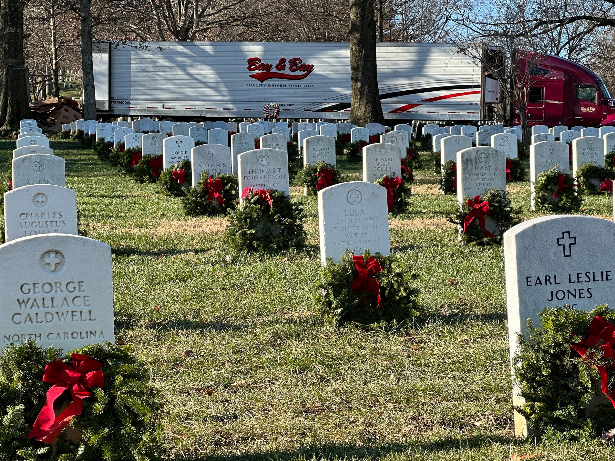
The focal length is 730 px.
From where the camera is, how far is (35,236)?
11.3 ft

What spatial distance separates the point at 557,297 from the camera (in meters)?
3.83

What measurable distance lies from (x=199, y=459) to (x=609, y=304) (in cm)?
233

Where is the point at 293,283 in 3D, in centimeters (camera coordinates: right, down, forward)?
(-13, 50, 683)

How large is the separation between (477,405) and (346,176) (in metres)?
12.4

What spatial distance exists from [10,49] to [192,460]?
2819 centimetres

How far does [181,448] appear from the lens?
376 cm

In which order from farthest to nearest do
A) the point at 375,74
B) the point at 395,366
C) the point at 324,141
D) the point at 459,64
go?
the point at 459,64 → the point at 375,74 → the point at 324,141 → the point at 395,366

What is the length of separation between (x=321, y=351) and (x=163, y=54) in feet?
98.2

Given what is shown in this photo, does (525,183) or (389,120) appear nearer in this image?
(525,183)

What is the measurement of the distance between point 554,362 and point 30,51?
174 feet

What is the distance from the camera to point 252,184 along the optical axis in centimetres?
871

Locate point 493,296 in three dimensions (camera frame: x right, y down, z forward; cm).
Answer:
(163, 58, 634)

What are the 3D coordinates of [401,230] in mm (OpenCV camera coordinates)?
(1239, 4, 9587)

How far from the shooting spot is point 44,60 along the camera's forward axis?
196 ft

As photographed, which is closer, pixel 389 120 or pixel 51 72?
pixel 389 120

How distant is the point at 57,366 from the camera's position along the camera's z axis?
337cm

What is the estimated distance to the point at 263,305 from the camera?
244 inches

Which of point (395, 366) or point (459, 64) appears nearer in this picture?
point (395, 366)

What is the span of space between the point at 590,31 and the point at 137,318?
13087mm

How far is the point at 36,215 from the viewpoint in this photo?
587 cm

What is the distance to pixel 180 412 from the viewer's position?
13.7 feet

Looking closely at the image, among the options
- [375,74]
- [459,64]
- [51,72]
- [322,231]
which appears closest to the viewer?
[322,231]
